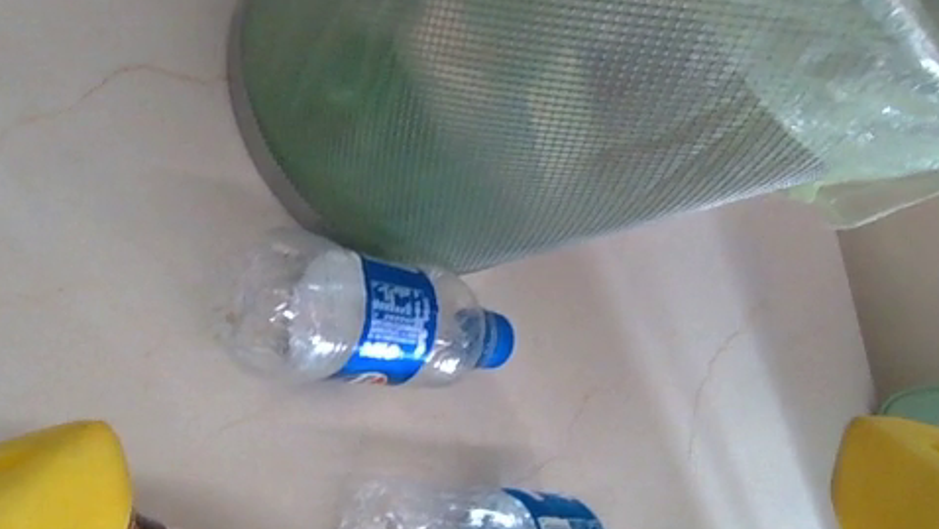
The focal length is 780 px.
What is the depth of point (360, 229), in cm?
36.5
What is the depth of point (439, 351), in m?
0.35
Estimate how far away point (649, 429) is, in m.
0.50
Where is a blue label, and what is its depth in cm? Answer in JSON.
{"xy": [401, 309], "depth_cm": 33.2}
